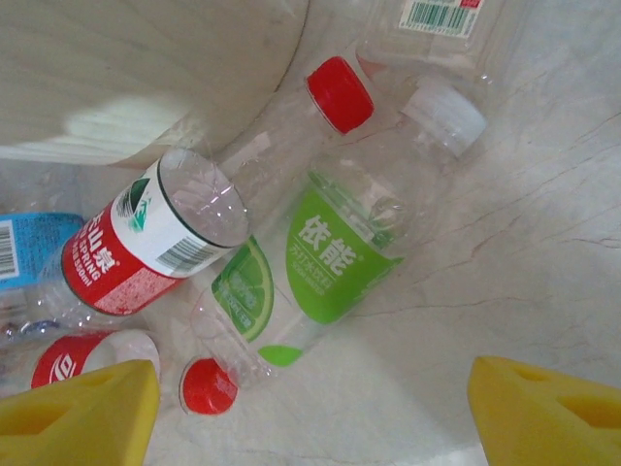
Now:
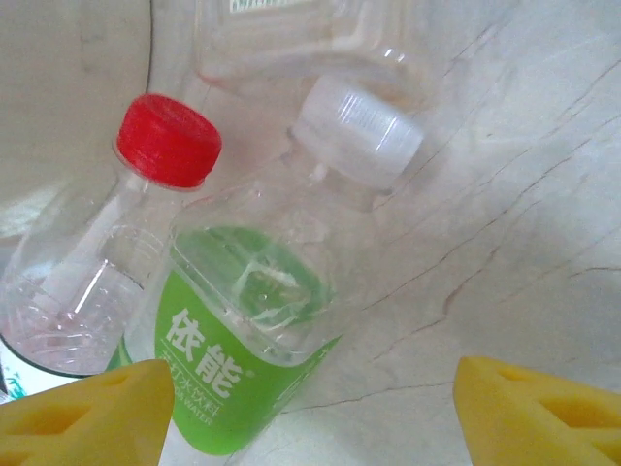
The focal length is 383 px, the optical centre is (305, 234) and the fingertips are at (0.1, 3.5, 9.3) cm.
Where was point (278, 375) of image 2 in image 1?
[375, 264]
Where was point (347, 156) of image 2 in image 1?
[441, 129]
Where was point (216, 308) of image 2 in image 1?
[343, 214]
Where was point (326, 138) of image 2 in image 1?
[429, 115]
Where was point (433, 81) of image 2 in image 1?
[501, 99]
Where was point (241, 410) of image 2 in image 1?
[346, 286]
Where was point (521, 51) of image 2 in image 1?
[561, 94]
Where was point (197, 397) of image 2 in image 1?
[316, 275]
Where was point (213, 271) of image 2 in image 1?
[347, 188]
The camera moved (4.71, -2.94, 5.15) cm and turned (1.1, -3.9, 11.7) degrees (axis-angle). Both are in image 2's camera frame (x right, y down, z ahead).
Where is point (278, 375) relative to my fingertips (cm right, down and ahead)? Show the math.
Match in image 1: (375, 264)
Lens distortion: small
With the camera's turn undone = (375, 264) rotated by (-1.1, 3.9, -11.7) degrees = (408, 254)
Parallax in x = 408 - 278 = 130 px
Pixels from centre = 408 - 305 = 103 px
Depth = (focal length × move right - pixels from centre × move ahead) / parallax = (383 × 4.71 - 103 × 5.15) / 130 = (1803.93 - 530.45) / 130 = 1273.48 / 130 = 9.8 cm
Right of the camera = (x - centre x) × depth / focal length = (278 - 305) × 9.8 / 383 = -0.7 cm
Down from the camera = (y - centre y) × depth / focal length = (375 - 234) × 9.8 / 383 = 3.6 cm
Offset = (right, down, depth) - fingertips = (-0.7, 3.6, 9.8) - (0.1, 3.5, 9.3) = (-0.8, 0.1, 0.5) cm
Between the fingers? yes
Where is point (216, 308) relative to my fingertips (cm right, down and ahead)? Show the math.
Match in image 1: (343, 214)
Lens distortion: small
With the camera's turn undone = (343, 214) rotated by (-1.1, 3.9, -11.7) degrees = (365, 211)
Parallax in x = 365 - 216 = 149 px
Pixels from centre = 365 - 305 = 60 px
Depth = (focal length × move right - pixels from centre × move ahead) / parallax = (383 × 4.71 - 60 × 5.15) / 149 = (1803.93 - 309) / 149 = 1494.93 / 149 = 10.0 cm
Right of the camera = (x - centre x) × depth / focal length = (216 - 305) × 10.0 / 383 = -2.3 cm
Down from the camera = (y - centre y) × depth / focal length = (308 - 234) × 10.0 / 383 = 1.9 cm
Offset = (right, down, depth) - fingertips = (-2.3, 1.9, 10.0) - (0.1, 3.5, 9.3) = (-2.4, -1.6, 0.7) cm
Between the fingers? maybe
